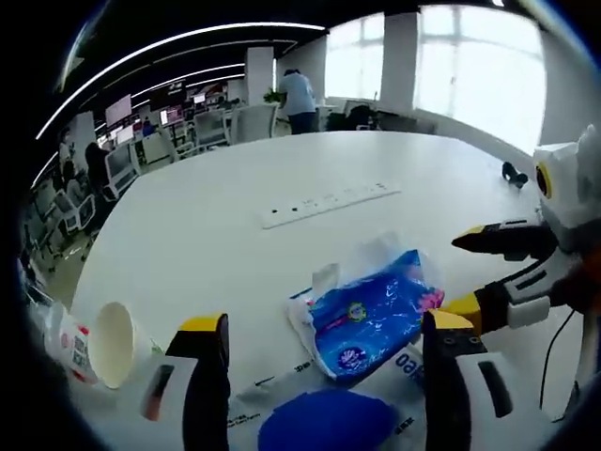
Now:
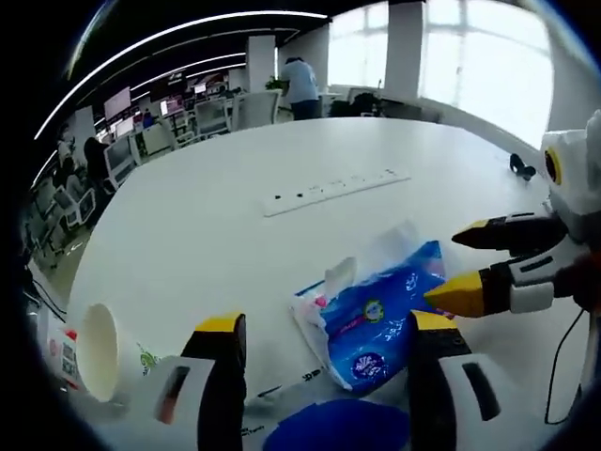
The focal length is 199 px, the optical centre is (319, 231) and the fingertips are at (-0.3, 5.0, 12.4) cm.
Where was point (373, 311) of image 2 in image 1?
[356, 311]
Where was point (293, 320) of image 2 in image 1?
[287, 320]
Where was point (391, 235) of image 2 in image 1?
[374, 244]
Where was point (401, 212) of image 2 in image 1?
[388, 224]
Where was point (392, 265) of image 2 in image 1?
[373, 271]
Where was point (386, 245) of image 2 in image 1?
[370, 254]
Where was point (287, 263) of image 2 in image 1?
[282, 270]
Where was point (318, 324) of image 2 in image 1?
[308, 322]
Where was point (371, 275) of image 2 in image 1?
[353, 280]
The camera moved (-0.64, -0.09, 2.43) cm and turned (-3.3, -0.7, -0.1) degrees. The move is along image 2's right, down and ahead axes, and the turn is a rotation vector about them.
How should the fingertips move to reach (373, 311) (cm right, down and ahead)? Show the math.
Same point in image 1: (356, 311)
Lens distortion: too large to triangulate
Depth by eye ≈ 13.6 cm
Right of the camera ≈ 4.0 cm
Down from the camera ≈ 5.9 cm
From the fingertips = (right, down, depth) − fingertips = (4.0, 5.9, 13.6) − (-0.3, 5.0, 12.4) = (4.3, 0.9, 1.2) cm
Between the fingers? maybe
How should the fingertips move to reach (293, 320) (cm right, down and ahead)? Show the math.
Same point in image 1: (287, 320)
Lens distortion: too large to triangulate
Depth by eye ≈ 15.9 cm
Right of the camera ≈ -2.2 cm
Down from the camera ≈ 7.7 cm
From the fingertips = (right, down, depth) − fingertips = (-2.2, 7.7, 15.9) − (-0.3, 5.0, 12.4) = (-1.9, 2.7, 3.5) cm
Between the fingers? no
